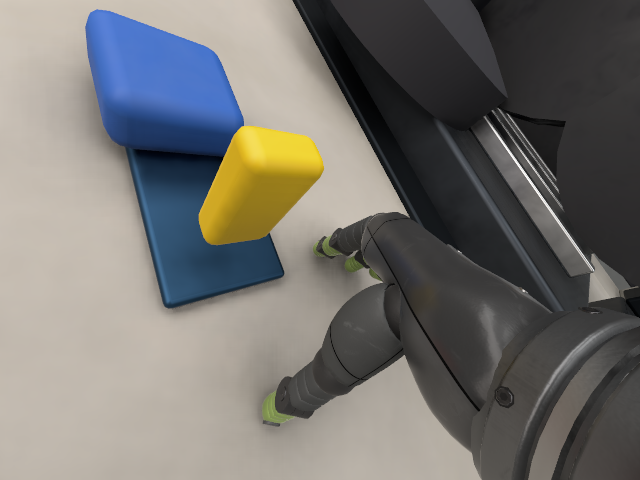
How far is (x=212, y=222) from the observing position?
0.358 ft

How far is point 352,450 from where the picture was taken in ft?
0.544

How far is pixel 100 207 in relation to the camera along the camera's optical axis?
0.145 metres

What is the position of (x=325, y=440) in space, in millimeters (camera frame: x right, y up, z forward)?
(3, -127, 159)

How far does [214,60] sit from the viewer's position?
18.3cm

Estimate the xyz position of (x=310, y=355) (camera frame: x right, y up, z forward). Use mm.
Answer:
(-7, -82, 178)

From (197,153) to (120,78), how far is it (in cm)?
5.6

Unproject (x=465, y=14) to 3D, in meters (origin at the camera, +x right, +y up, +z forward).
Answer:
(0.185, 0.287, 0.320)

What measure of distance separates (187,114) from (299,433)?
20.4 cm

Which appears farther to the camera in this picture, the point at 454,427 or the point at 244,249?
the point at 244,249

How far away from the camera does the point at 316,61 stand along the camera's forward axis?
1.341 ft

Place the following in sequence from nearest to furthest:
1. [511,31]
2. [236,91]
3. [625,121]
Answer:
[236,91] < [625,121] < [511,31]

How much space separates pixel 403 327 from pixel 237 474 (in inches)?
4.79

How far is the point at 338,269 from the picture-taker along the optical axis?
231mm

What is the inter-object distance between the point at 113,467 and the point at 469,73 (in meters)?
0.460

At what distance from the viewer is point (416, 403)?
0.703 feet

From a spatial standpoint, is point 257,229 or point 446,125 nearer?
point 257,229

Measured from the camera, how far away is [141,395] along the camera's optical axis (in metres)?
0.120

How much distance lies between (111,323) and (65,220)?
0.199 feet

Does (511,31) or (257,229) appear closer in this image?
(257,229)

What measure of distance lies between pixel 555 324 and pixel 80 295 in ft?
0.602

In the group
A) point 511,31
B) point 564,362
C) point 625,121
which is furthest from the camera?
point 511,31

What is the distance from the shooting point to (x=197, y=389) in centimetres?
13.4
